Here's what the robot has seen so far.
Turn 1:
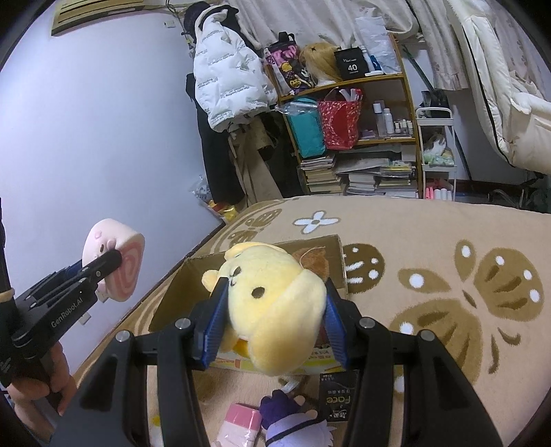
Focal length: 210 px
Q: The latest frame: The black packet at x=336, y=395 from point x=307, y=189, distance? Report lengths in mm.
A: 1192
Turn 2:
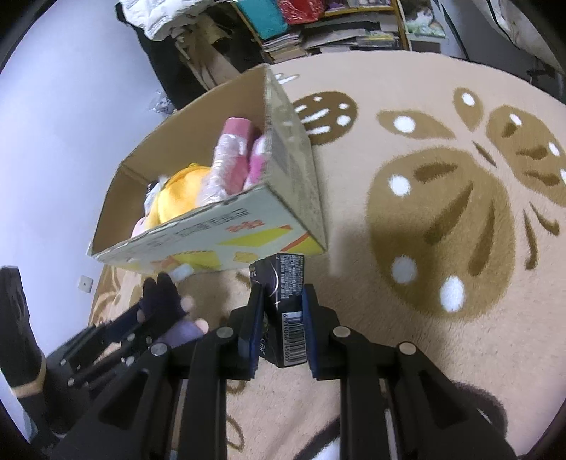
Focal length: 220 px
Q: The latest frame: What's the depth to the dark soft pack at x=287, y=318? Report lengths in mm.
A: 106
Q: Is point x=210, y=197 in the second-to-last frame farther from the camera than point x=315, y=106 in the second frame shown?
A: yes
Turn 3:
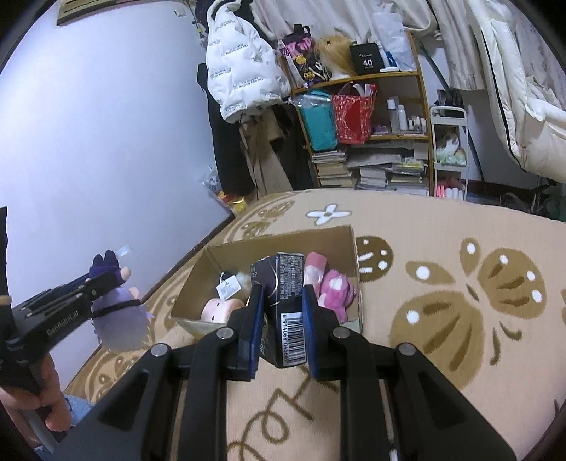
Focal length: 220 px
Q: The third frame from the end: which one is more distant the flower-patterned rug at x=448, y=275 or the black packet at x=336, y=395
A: flower-patterned rug
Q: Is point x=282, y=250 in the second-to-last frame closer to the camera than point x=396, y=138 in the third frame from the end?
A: yes
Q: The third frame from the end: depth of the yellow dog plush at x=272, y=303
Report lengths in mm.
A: 89
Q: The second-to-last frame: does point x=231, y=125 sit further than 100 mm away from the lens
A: yes
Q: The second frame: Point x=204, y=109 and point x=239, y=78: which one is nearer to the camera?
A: point x=239, y=78
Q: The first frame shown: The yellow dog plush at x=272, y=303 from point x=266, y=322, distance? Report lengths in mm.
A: 9
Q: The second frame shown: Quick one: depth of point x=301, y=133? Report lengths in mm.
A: 199
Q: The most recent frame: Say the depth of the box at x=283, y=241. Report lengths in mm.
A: 324
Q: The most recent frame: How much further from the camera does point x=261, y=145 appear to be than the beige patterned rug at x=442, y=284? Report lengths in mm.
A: 896
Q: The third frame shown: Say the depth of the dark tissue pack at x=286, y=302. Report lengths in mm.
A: 108
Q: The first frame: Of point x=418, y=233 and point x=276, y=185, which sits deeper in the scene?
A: point x=276, y=185
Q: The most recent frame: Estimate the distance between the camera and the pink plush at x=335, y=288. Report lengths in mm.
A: 273
